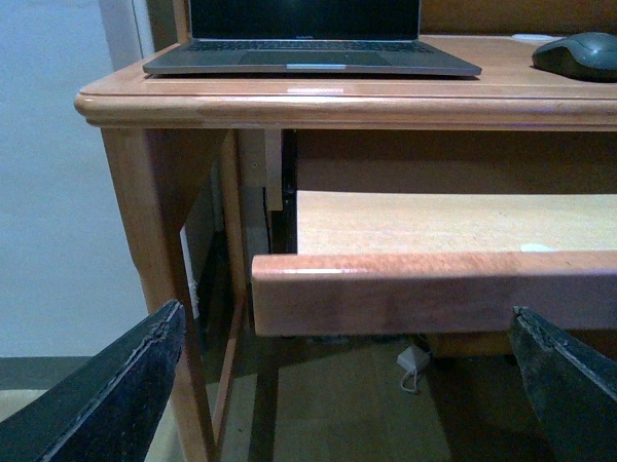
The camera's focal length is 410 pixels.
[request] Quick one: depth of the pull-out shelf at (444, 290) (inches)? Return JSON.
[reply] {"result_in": 8}
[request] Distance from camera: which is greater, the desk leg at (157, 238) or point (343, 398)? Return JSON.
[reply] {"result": "point (343, 398)"}
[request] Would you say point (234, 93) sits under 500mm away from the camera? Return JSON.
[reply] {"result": true}
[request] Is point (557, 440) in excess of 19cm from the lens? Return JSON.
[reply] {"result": false}
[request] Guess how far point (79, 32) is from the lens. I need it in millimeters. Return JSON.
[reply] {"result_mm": 541}
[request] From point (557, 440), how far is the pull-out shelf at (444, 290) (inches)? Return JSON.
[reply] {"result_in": 5}
